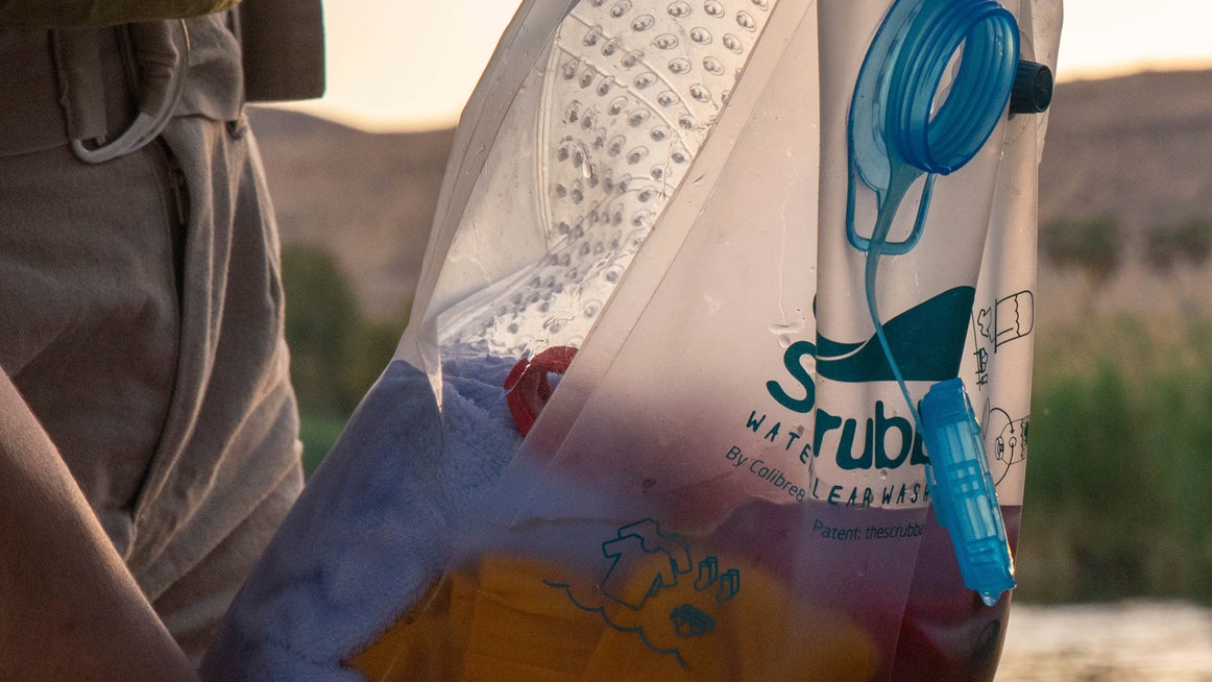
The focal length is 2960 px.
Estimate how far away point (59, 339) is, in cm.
112.9
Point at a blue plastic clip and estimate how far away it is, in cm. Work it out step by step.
Position in the image: (966, 491)
Edge pixels: (939, 383), (993, 603)
Apparent span = sqrt((993 - 939)^2 + (603 - 383)^2) = 227 px
Real span: about 8.2 cm
Distance = focal length * real span / apparent span = 2960 * 8.2 / 227 = 106.9 cm
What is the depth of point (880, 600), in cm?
106.9
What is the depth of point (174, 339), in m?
1.175
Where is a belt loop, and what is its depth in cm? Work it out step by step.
Position in the image: (80, 83)
Edge pixels: (73, 29), (89, 141)
Apparent span = sqrt((89 - 73)^2 + (141 - 29)^2) = 113 px
Real span: about 4.3 cm
Distance = focal length * real span / apparent span = 2960 * 4.3 / 113 = 112.6 cm
